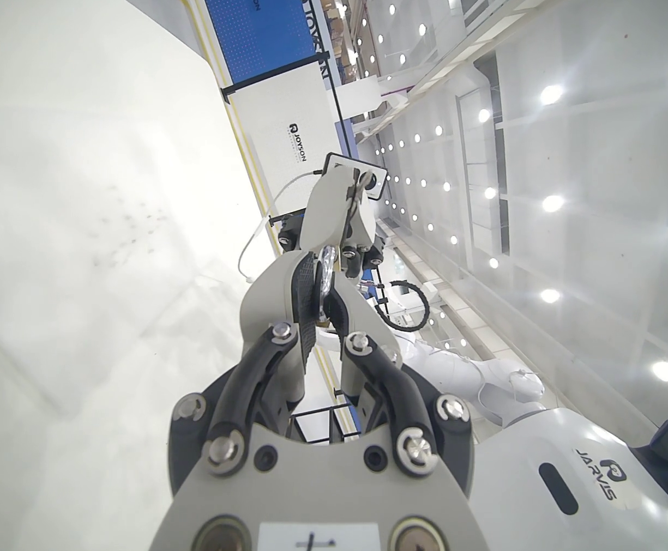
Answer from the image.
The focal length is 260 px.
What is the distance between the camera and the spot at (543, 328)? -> 7905 mm
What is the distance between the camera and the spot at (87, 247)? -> 203 mm
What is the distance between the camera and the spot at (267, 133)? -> 2800 mm
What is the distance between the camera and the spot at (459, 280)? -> 9691 mm
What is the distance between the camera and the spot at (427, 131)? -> 10173 mm
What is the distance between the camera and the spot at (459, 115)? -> 8960 mm
